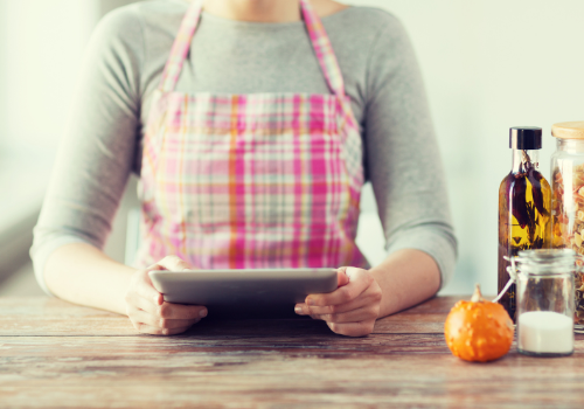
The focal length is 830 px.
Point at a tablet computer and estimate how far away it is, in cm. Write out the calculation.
Position in the image: (243, 288)
Opposite edges: (157, 288), (336, 285)
Size in pixels = sqrt((336 - 157)**2 + (288 - 285)**2) = 179 px
Real size ~ 21.4 cm
Distance from the camera = focal length * real size / size in pixels = 830 * 21.4 / 179 = 99.2 cm
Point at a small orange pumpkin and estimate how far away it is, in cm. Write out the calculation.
Position in the image: (478, 330)
Opposite edges: (449, 314), (511, 345)
Size in pixels = sqrt((511 - 449)**2 + (345 - 314)**2) = 69 px
Real size ~ 7.9 cm
Distance from the camera = focal length * real size / size in pixels = 830 * 7.9 / 69 = 95.0 cm
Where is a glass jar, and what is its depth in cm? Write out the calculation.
Position in the image: (546, 302)
Opposite edges: (544, 250), (546, 355)
Size in pixels = sqrt((546 - 544)**2 + (355 - 250)**2) = 105 px
Real size ~ 12.4 cm
Distance from the camera = focal length * real size / size in pixels = 830 * 12.4 / 105 = 98.0 cm
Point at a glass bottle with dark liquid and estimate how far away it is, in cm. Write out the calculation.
Position in the image: (523, 208)
Opposite edges: (512, 318), (530, 129)
Size in pixels = sqrt((530 - 512)**2 + (318 - 129)**2) = 190 px
Real size ~ 23.7 cm
Distance from the camera = focal length * real size / size in pixels = 830 * 23.7 / 190 = 103.5 cm
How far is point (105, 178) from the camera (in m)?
1.394
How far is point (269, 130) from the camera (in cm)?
138.7
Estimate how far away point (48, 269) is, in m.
1.291
